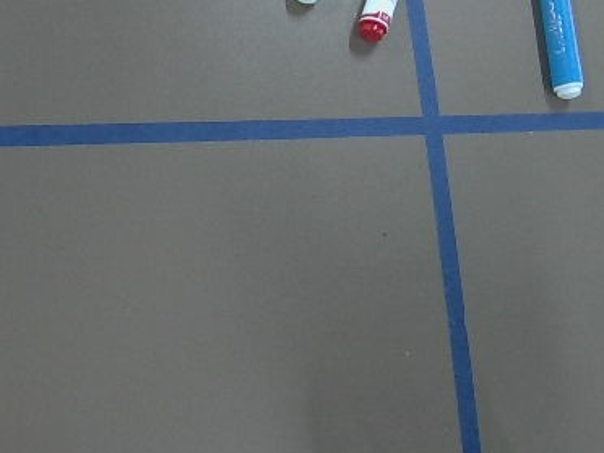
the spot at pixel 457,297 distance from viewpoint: 396 millimeters
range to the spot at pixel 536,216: 416 millimeters
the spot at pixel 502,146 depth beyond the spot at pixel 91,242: 70 millimeters
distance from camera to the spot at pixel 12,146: 341 millimeters
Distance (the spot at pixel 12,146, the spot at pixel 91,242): 58 millimeters
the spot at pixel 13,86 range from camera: 345 millimeters
